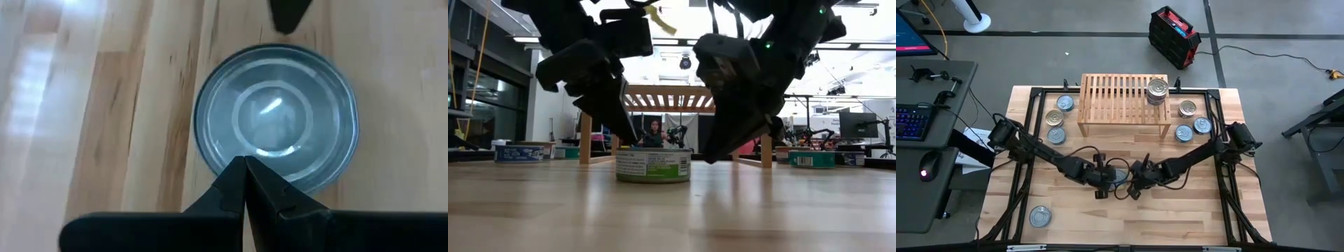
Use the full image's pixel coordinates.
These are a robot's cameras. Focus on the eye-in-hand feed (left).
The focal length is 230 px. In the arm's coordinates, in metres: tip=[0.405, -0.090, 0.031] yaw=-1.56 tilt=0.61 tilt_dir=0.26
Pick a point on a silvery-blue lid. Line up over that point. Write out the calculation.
Silvery-blue lid: at (275, 115)
Going straight down, the gripper lands at: (252, 171)
Error right in the image: about 0.016 m
Error up in the image: about 0.029 m
Image right, in the arm's axes = (cos(yaw), sin(yaw)) = (cos(-1.56), sin(-1.56)) = (0.011, -1.000)
Image up, in the arm's axes = (-sin(yaw), cos(yaw)) = (1.000, 0.011)
Move = error right * image right + error up * image up = 0.016 * (0.011, -1.000) + 0.029 * (1.000, 0.011) = (0.029, -0.016) m
New position = tip + move = (0.405, -0.090) + (0.029, -0.016) = (0.434, -0.106) m
Length of the move = sqrt(0.029^2 + (-0.016)^2) = 0.033 m
Lined up before moving (within 0.02 m)? 0.033 >= 0.02, so no
